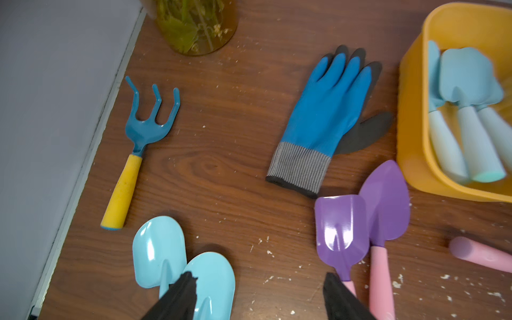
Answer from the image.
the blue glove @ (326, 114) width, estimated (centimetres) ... 8.2
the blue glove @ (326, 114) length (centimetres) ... 22.0
